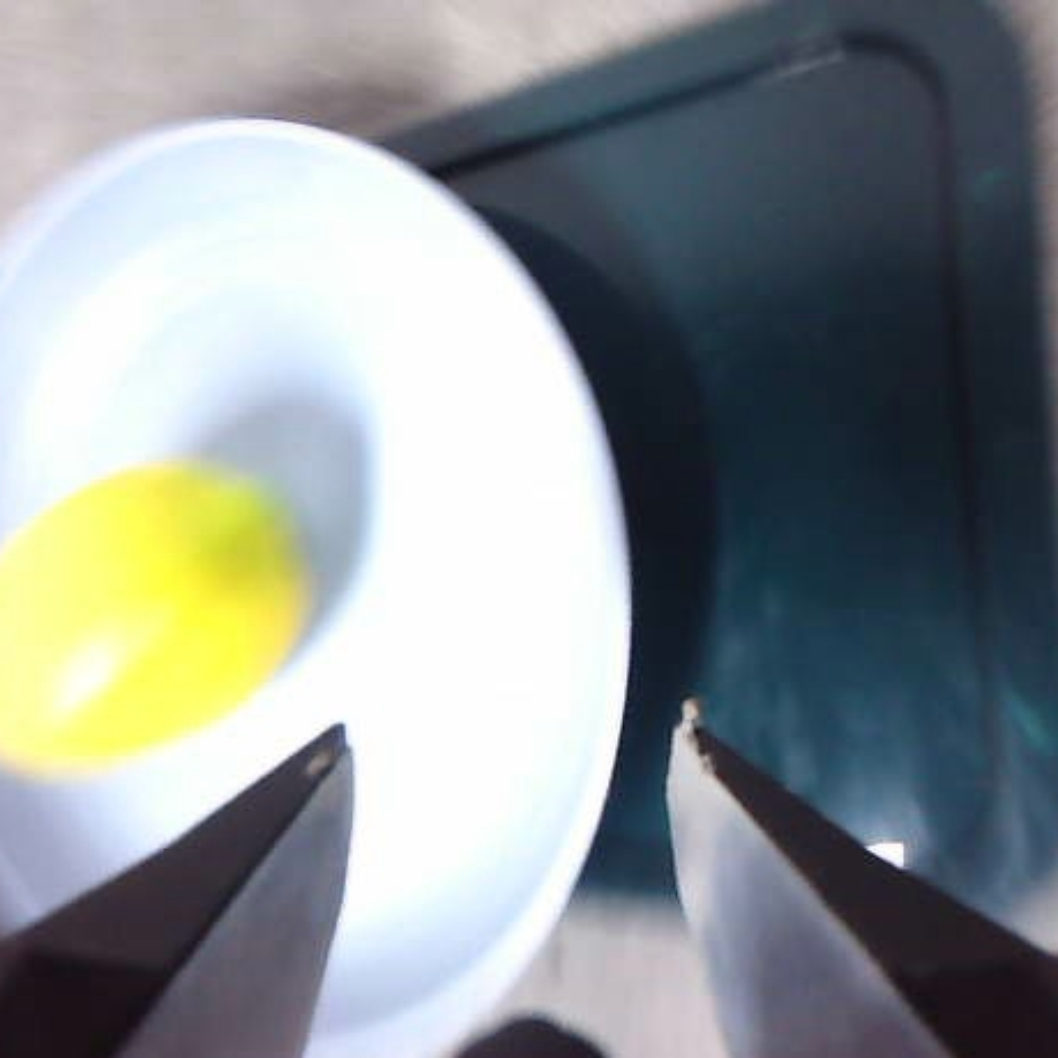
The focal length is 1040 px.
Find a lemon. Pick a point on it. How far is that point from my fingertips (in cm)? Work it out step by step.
Where the fingertips would meet: at (522, 799), depth ≈ 12.3 cm
Lemon: at (150, 600), depth ≈ 19.0 cm
Forward = object depth - fingertip depth = 19.0 - 12.3 = 6.7 cm
Right of the fingertips ≈ -6.7 cm
Down from the fingertips ≈ -2.0 cm
Straight-line distance = √(forward² + right² + down²) = √(6.7² + (-6.7)² + (-2.0)²) = 9.7 cm
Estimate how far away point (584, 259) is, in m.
0.20
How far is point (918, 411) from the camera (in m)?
0.17
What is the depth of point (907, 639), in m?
0.18
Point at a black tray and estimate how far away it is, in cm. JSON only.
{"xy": [768, 213], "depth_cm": 18.2}
